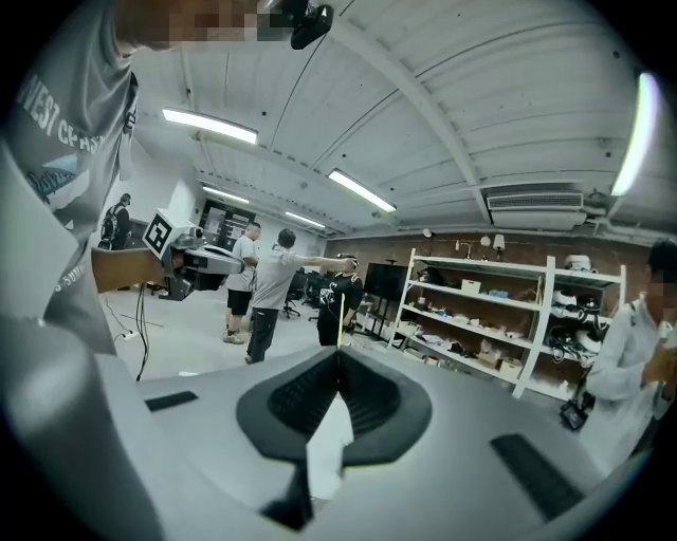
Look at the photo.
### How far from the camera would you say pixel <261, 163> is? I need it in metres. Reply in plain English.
In camera coordinates, pixel <261, 163> has a depth of 2.27 m.

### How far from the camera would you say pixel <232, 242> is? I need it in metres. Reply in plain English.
In camera coordinates, pixel <232, 242> has a depth of 4.56 m.

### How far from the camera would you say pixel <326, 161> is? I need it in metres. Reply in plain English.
In camera coordinates, pixel <326, 161> has a depth of 1.96 m.

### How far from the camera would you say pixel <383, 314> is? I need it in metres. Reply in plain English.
In camera coordinates, pixel <383, 314> has a depth of 3.13 m.

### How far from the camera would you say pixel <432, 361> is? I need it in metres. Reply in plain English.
In camera coordinates, pixel <432, 361> has a depth of 1.75 m.

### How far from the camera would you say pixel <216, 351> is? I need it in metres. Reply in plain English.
In camera coordinates, pixel <216, 351> has a depth of 1.54 m.

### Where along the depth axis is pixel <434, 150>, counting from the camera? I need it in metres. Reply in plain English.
Measured from the camera, pixel <434, 150> is 1.23 m away.

